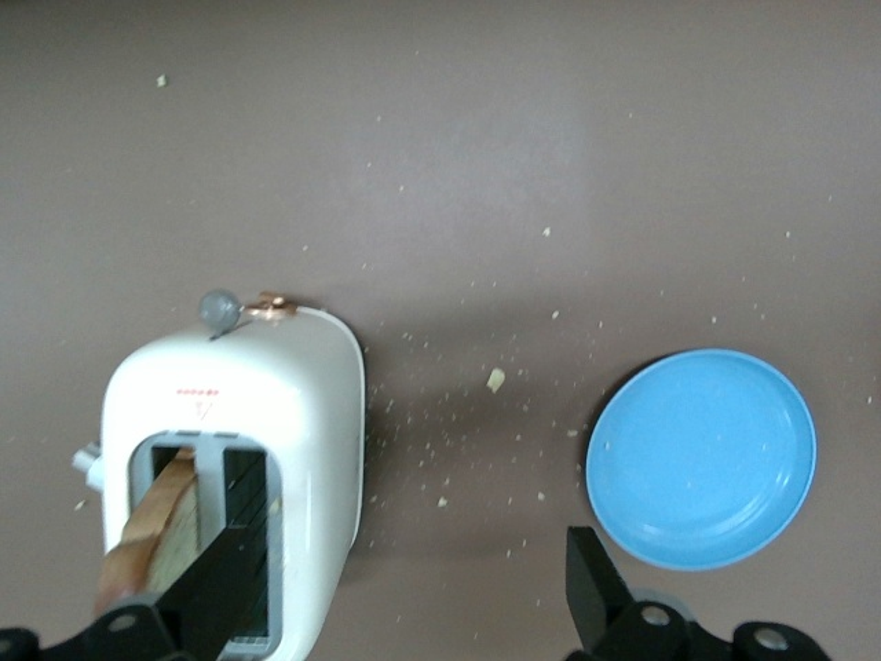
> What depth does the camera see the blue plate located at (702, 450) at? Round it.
Around 47 centimetres
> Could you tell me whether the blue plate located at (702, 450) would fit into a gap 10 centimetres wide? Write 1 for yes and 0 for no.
0
